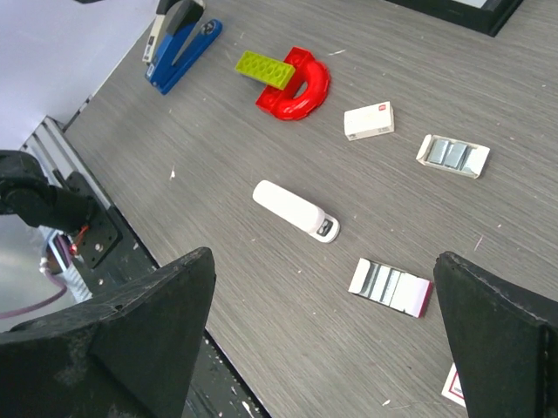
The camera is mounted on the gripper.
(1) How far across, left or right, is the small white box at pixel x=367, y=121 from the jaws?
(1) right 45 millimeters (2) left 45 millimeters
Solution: (1) right 45 millimeters
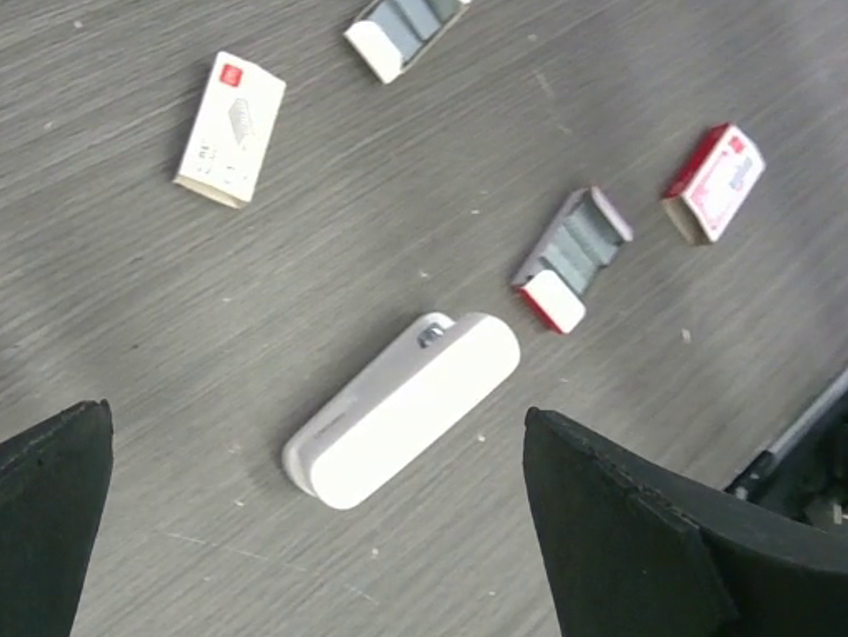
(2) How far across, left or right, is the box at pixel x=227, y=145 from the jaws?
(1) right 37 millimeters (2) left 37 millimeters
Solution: (2) left 37 millimeters
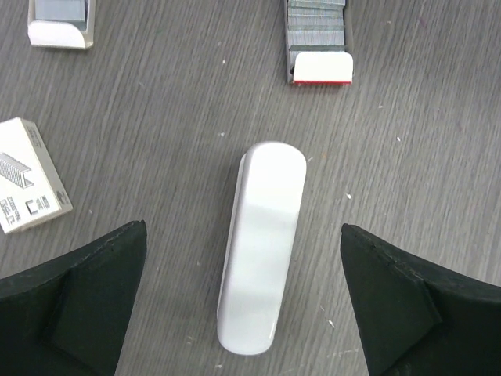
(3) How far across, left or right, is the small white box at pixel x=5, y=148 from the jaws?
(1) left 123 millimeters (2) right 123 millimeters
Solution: (1) left 123 millimeters
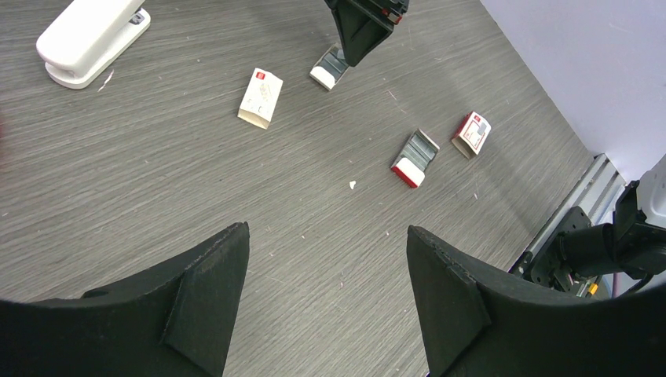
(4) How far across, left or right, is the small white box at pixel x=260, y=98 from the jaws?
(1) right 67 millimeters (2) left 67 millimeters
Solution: (2) left 67 millimeters
